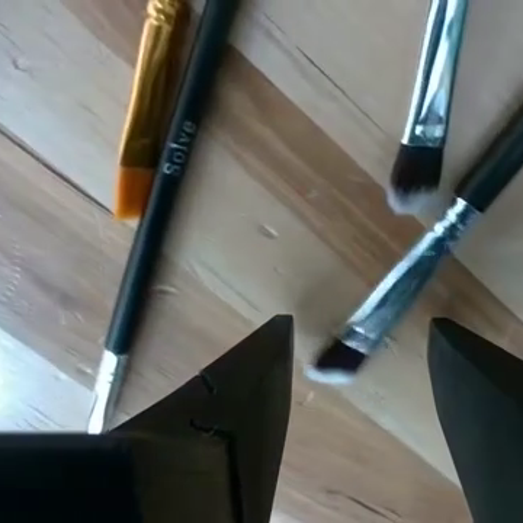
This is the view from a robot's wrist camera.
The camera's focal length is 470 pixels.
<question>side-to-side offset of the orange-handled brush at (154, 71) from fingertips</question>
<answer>0.042 meters to the left.</answer>
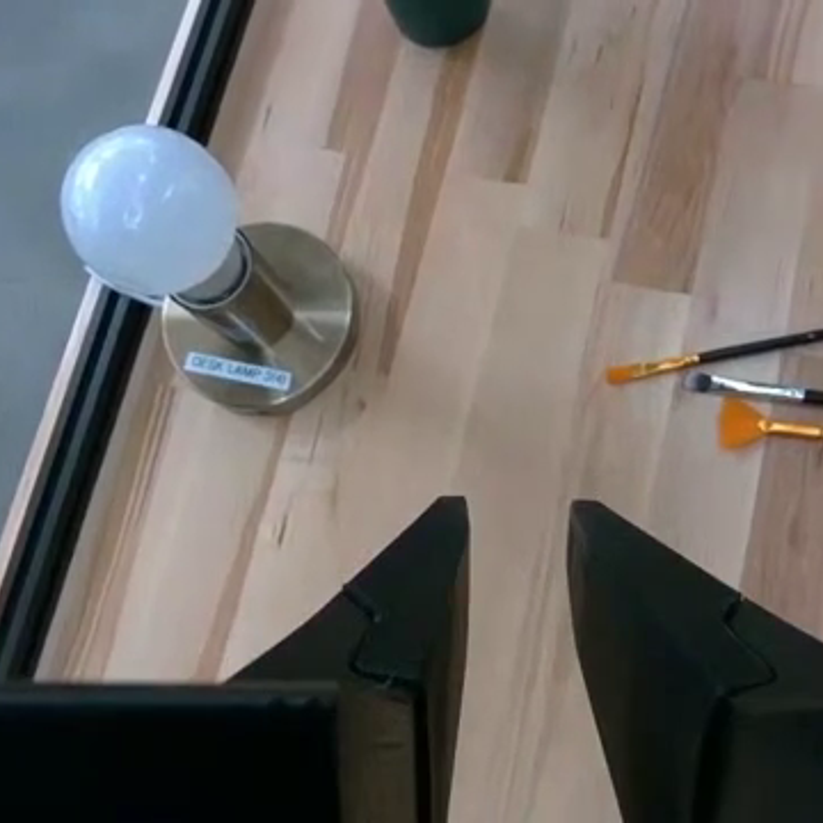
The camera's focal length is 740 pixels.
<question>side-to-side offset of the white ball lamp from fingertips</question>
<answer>0.095 meters to the left.</answer>
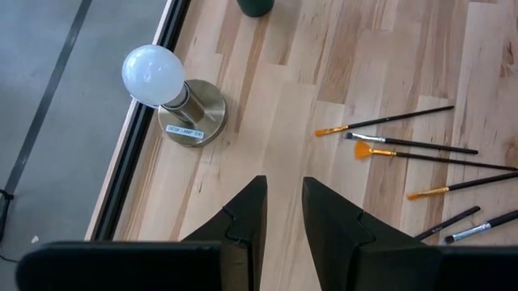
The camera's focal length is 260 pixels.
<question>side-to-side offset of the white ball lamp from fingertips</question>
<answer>0.096 meters to the left.</answer>
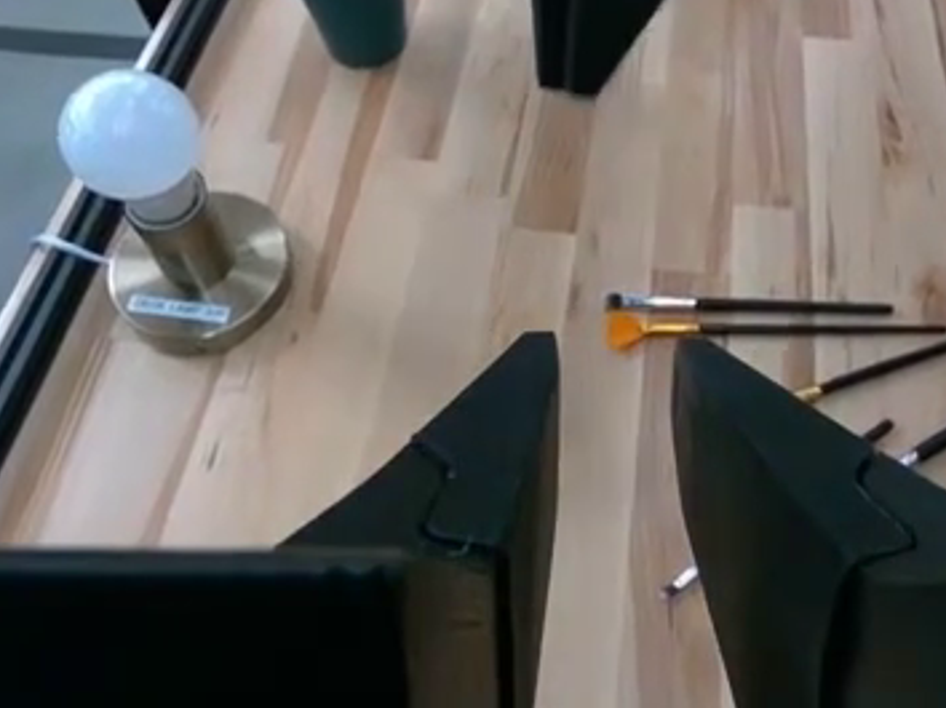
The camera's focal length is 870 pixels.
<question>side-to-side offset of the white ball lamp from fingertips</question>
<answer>0.185 meters to the left.</answer>
